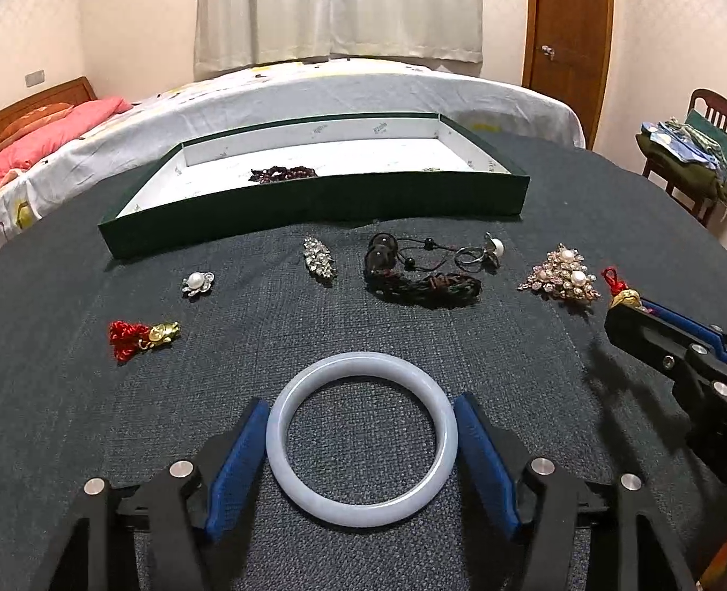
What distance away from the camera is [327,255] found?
0.602 feet

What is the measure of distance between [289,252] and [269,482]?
0.136m

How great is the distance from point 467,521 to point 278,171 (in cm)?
28.7

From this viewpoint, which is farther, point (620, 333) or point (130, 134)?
point (130, 134)

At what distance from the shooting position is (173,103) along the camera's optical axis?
2.126 ft

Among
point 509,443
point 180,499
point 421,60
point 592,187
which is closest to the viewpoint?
point 180,499

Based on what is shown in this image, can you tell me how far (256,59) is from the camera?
144.8 cm

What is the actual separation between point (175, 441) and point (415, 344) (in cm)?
11.4

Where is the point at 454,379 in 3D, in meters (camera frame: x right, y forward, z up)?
(0.038, 0.131, -0.035)

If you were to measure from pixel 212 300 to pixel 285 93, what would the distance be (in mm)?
512

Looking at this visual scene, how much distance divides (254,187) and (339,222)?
0.202ft

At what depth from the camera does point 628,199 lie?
12.14 inches

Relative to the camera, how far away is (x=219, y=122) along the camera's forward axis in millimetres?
518

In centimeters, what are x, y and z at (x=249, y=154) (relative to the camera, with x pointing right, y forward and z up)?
(-13.8, 35.8, 17.3)

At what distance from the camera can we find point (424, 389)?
120 millimetres

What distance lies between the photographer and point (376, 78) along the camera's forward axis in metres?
0.513

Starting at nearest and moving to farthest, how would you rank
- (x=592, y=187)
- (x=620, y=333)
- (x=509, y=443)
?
1. (x=509, y=443)
2. (x=620, y=333)
3. (x=592, y=187)

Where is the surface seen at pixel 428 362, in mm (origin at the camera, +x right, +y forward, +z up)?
(28, 139, -29)

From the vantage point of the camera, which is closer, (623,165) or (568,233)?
(568,233)

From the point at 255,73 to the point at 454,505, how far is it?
159.4 cm

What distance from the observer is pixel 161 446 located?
107 mm

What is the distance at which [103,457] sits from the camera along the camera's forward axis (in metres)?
0.098

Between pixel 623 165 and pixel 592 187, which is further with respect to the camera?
pixel 623 165
